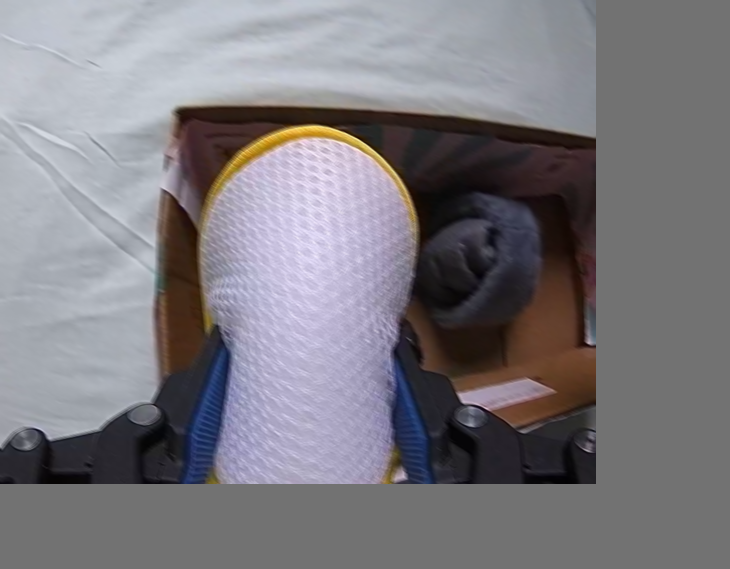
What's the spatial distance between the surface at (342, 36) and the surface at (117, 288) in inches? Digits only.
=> 10.2
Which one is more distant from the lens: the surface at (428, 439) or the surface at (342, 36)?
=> surface at (342, 36)
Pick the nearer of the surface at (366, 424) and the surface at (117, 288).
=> surface at (366, 424)
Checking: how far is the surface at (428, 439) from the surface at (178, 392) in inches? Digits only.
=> 2.1
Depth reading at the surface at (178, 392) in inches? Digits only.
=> 3.3
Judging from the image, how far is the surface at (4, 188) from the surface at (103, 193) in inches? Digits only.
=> 3.5
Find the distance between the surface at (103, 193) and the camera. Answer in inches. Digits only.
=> 10.0
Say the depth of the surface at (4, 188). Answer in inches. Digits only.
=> 9.7
